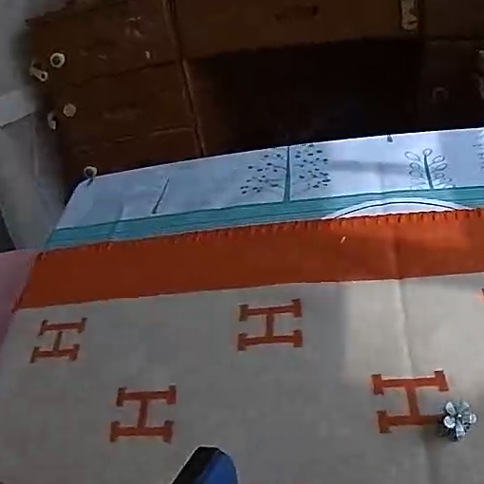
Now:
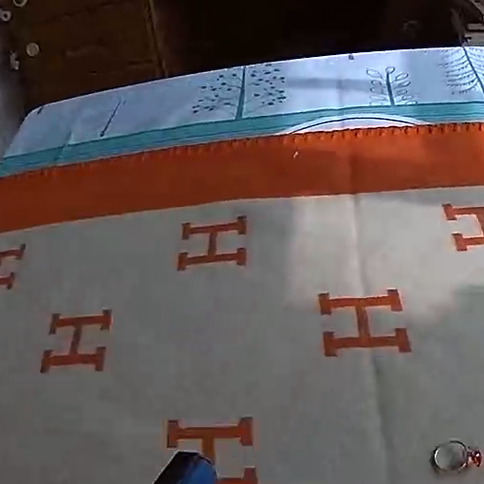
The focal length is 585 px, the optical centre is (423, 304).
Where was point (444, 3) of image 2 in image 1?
[470, 70]
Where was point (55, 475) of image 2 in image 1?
out of view
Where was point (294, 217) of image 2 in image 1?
[345, 301]
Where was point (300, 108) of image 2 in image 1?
[344, 192]
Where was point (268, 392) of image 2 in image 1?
[328, 465]
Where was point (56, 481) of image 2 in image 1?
out of view
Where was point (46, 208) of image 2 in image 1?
[104, 283]
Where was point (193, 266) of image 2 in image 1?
[252, 346]
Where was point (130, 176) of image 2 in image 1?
[186, 256]
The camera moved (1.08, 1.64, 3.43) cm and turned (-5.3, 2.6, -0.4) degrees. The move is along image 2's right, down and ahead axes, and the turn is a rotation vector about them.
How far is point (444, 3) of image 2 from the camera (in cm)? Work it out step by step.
In image 1: (470, 70)
Lens distortion: too large to triangulate
Estimated depth ~ 106.3 cm
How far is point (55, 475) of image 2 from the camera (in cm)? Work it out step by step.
In image 1: out of view, so can't triangulate
Estimated depth ~ 24.8 cm
